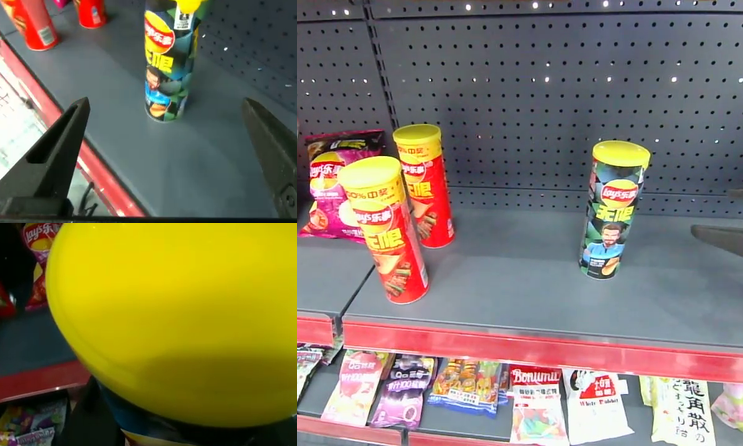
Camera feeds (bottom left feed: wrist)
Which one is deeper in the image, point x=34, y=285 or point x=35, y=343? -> Point x=34, y=285.
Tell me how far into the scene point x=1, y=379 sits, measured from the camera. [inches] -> 14.4 in.
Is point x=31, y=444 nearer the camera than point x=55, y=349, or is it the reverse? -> Point x=55, y=349.
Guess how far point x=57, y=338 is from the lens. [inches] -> 16.5 in.
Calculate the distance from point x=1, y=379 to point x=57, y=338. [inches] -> 4.0 in.
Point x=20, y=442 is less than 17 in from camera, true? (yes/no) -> No.
